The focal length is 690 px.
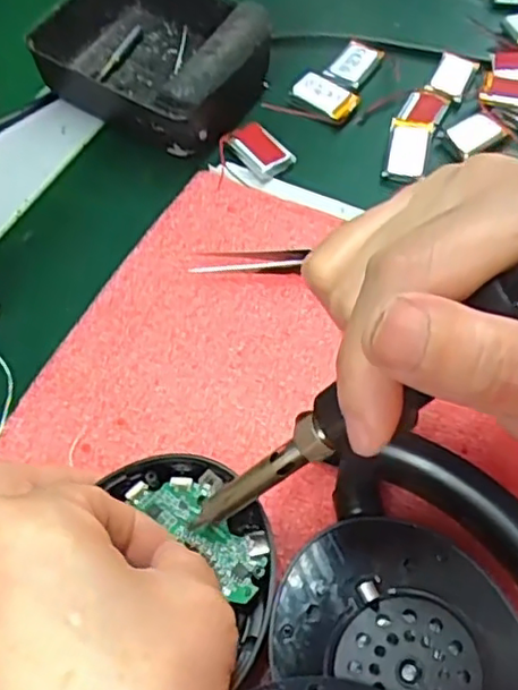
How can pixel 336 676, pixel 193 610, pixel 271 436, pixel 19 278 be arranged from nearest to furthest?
pixel 193 610 → pixel 336 676 → pixel 271 436 → pixel 19 278

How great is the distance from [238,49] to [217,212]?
7.8 centimetres

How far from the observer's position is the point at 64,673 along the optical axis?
0.126m

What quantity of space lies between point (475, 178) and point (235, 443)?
12.9cm

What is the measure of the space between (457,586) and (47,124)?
28.7 centimetres

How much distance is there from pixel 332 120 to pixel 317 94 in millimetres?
17

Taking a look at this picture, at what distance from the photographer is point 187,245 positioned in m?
0.303

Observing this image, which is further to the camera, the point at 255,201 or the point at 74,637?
the point at 255,201

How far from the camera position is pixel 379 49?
0.377 meters

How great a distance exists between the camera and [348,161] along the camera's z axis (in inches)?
13.41

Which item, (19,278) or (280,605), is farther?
(19,278)

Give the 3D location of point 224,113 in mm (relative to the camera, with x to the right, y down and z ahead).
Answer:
(-15, -109, 343)

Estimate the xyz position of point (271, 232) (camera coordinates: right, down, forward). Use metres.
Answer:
(0.006, -0.048, 0.306)

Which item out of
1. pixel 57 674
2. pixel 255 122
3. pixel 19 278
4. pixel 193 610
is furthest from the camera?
pixel 255 122

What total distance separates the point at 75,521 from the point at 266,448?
108 millimetres

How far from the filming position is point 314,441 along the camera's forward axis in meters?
0.181

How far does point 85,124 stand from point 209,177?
7.5 centimetres

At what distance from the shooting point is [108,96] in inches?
13.05

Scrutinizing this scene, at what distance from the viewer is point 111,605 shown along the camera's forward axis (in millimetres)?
140

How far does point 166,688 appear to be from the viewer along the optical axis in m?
0.130

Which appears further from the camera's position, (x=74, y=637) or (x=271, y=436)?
(x=271, y=436)

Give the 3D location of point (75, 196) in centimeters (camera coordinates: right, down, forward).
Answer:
(-8.4, -6.7, 33.4)

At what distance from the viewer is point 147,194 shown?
335 millimetres
